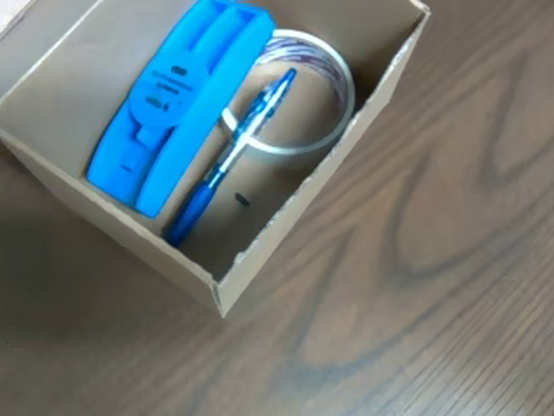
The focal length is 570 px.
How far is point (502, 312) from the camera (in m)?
0.373
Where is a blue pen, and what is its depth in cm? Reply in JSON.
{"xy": [263, 105], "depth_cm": 36.1}
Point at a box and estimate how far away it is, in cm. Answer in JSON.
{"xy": [23, 53], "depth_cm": 28.6}
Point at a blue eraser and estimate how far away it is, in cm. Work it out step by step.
Pixel: (186, 88)
Edges: (142, 74), (216, 121)
Apparent span = sqrt((216 - 142)**2 + (121 - 74)**2) = 88 px
True span ~ 5.3 cm
Distance = focal length * true span / apparent span = 570 * 5.3 / 88 = 34.3 cm
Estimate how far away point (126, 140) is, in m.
0.352
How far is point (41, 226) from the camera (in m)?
0.361
